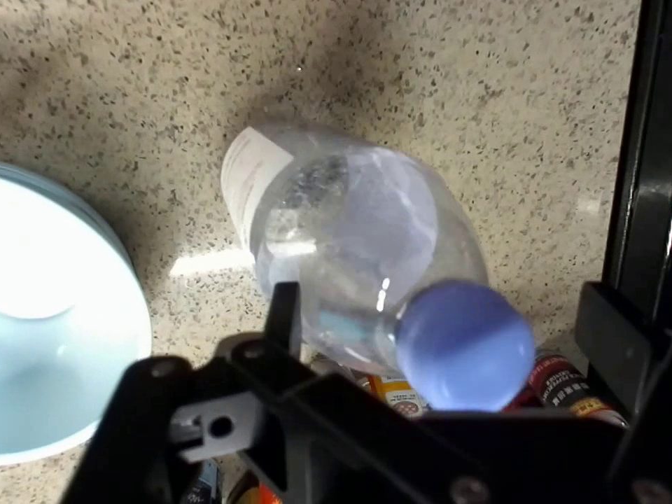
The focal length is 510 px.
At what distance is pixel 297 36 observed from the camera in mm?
320

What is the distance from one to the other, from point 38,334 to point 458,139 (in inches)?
12.79

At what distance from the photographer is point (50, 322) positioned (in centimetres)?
36.3

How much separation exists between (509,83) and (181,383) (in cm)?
32.3

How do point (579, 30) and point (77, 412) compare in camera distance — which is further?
point (579, 30)

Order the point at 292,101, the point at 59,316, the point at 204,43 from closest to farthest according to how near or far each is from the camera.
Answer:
1. the point at 204,43
2. the point at 292,101
3. the point at 59,316

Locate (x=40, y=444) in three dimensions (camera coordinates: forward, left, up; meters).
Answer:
(0.316, 0.180, -0.117)

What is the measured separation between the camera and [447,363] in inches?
5.34

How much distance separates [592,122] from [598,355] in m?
0.283

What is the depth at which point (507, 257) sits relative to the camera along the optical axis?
0.411 meters

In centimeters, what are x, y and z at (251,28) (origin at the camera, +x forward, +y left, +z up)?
(31.4, 5.1, 13.6)

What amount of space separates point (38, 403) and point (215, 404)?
294mm

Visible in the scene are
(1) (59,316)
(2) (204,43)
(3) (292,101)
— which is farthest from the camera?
(1) (59,316)

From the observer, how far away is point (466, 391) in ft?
0.449

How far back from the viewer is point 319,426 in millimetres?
87

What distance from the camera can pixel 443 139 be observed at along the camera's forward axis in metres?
0.362

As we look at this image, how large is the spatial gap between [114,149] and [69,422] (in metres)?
0.173

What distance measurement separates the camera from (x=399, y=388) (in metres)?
0.399

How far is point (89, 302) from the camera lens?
35.7cm

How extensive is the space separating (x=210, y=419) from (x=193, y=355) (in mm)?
311

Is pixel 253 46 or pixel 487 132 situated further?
pixel 487 132

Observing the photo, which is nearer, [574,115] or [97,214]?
[97,214]

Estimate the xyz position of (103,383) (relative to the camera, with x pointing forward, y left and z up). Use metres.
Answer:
(0.325, 0.145, -0.082)
